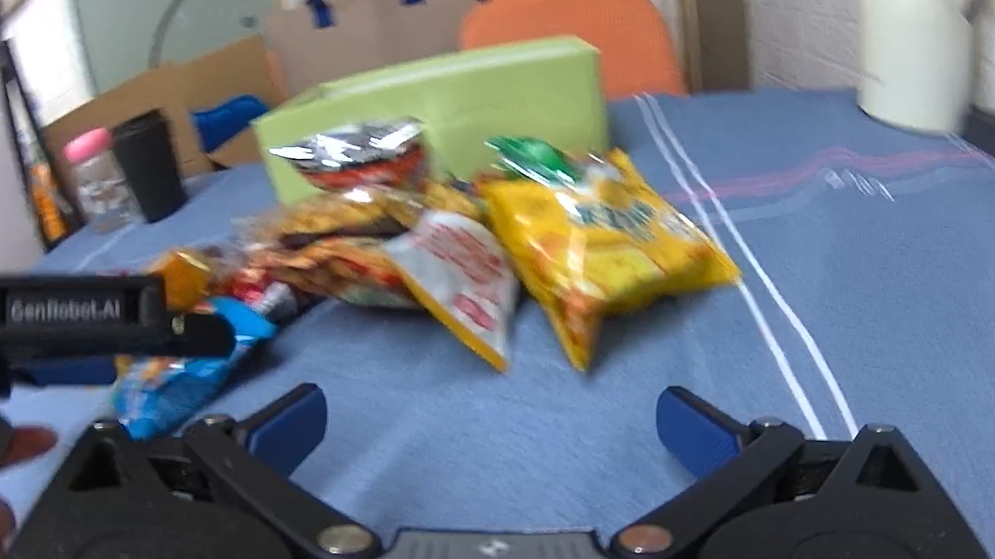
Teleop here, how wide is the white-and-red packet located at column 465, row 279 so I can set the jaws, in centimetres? 6.4 cm
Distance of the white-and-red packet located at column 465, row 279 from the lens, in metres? 0.223 m
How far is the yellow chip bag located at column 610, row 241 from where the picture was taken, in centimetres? 21.1 cm
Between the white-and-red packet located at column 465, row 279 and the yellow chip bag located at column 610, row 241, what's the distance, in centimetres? 6.4 cm
